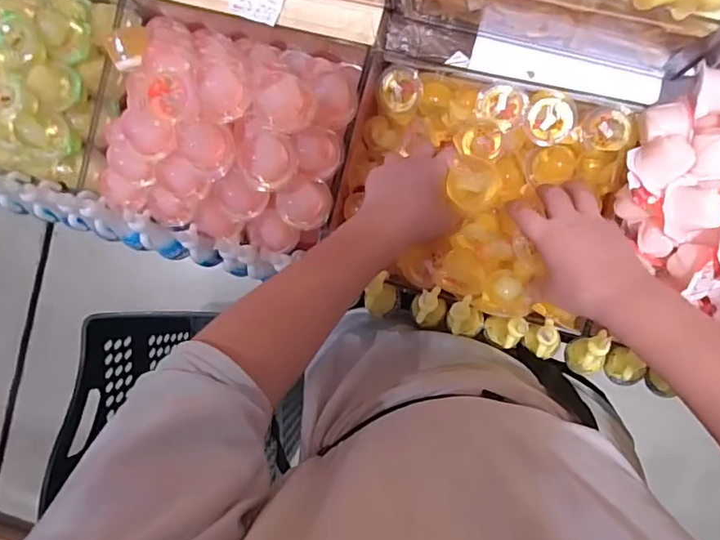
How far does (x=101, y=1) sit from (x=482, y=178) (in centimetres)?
53.4

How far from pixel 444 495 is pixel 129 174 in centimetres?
47.9

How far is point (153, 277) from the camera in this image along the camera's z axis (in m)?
1.694

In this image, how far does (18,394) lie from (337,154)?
66.04 inches

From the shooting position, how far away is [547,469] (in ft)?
1.058

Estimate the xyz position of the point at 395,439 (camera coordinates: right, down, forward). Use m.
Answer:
(0.026, 0.121, 0.370)

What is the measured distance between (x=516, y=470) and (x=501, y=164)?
37.1 centimetres

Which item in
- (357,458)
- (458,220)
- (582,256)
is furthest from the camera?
(458,220)

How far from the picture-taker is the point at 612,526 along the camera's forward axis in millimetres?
278

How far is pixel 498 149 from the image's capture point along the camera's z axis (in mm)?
579

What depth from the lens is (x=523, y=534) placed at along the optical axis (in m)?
0.275

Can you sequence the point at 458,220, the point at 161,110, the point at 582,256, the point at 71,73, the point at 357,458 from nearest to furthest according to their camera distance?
1. the point at 357,458
2. the point at 582,256
3. the point at 161,110
4. the point at 458,220
5. the point at 71,73

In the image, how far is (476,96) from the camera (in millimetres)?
602

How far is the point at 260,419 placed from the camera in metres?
0.356

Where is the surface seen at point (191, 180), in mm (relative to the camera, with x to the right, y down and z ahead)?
(-179, -95, 576)

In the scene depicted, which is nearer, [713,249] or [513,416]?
[513,416]

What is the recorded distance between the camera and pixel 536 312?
0.547m

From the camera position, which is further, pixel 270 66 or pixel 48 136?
pixel 48 136

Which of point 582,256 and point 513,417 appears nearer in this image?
point 513,417

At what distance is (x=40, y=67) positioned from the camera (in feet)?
2.106

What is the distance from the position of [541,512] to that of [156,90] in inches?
19.12

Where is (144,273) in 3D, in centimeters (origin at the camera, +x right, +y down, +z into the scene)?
(-67.2, 1.2, 168.4)

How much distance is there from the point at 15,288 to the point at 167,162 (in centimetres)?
159.9
